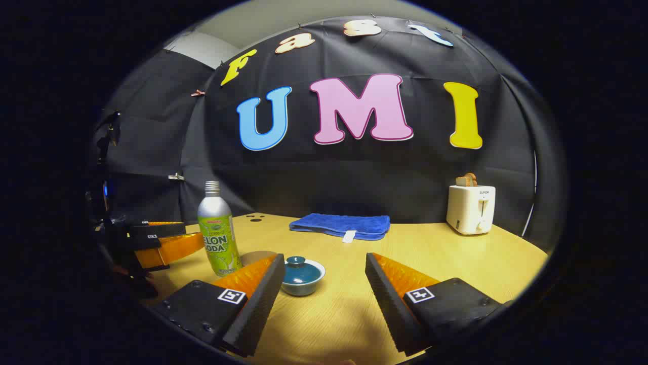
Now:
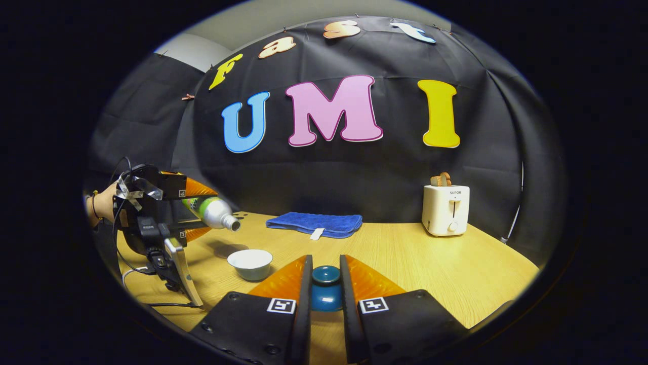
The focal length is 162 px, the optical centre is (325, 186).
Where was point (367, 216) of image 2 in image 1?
[393, 217]
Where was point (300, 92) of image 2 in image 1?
[326, 87]
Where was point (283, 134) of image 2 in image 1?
[307, 131]
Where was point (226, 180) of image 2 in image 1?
[241, 179]
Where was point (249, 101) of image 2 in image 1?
[268, 96]
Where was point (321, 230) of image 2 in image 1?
[353, 232]
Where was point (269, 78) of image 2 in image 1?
[288, 74]
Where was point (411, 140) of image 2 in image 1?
[438, 141]
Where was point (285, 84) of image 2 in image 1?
[308, 80]
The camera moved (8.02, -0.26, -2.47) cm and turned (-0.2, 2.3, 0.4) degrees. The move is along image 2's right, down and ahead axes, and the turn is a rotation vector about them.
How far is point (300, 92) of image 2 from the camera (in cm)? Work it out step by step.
Match in image 1: (326, 87)
Lens distortion: too large to triangulate
Estimated depth: about 57.7 cm
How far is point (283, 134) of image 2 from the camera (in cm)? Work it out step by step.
Match in image 1: (307, 131)
Lens distortion: too large to triangulate
Estimated depth: about 65.2 cm
